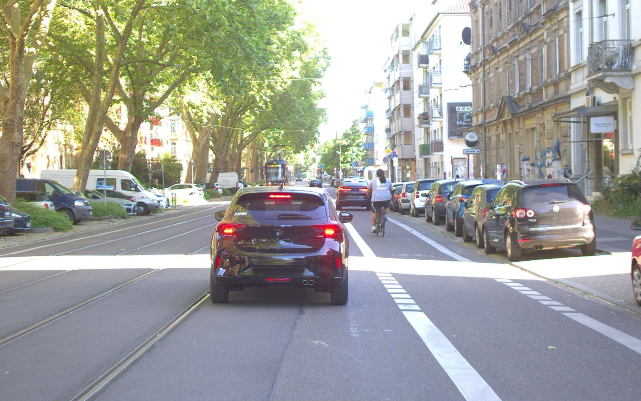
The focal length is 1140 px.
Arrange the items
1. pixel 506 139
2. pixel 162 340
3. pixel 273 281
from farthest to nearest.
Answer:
1. pixel 506 139
2. pixel 273 281
3. pixel 162 340

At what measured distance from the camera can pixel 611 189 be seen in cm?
4177

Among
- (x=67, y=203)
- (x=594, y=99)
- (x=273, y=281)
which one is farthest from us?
(x=67, y=203)

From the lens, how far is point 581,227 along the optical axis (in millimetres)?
22263

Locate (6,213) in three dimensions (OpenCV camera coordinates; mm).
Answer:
(-9721, 511, 35620)

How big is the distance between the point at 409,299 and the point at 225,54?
1606 inches

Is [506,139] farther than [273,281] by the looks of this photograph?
Yes

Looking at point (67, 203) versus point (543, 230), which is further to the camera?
point (67, 203)

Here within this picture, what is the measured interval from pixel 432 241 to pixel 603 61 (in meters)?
12.1

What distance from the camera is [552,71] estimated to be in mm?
51730

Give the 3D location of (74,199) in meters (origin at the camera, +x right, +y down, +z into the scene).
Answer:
(-10.09, 0.13, 47.30)

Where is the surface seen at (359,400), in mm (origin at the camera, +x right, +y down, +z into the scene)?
(286, 1423, 8024)

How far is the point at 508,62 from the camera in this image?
6308 centimetres

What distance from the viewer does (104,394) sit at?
327 inches

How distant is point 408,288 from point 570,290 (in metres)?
2.40

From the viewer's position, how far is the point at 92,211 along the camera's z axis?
47.5 m

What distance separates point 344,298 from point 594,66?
103 ft

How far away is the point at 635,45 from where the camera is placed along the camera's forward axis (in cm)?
3800

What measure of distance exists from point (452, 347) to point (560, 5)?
3977cm

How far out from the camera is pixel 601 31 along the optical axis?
41.8 meters

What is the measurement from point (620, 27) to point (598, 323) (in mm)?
28863

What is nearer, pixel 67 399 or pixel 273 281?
pixel 67 399

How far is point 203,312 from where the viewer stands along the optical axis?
13.1 m
